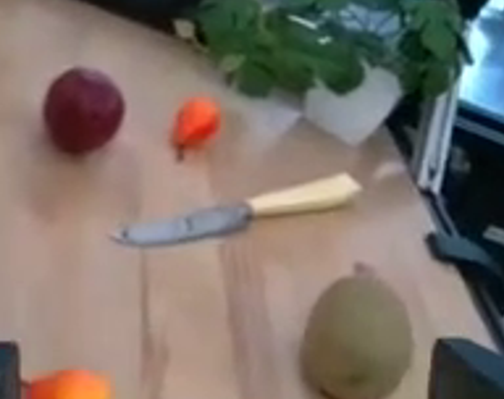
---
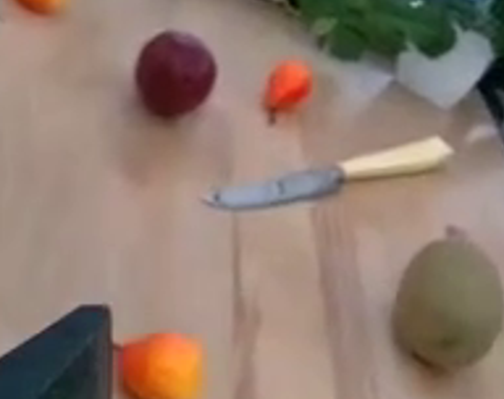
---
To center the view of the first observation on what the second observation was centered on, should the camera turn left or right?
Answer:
Left
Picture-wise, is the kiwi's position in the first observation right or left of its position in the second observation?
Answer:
Left
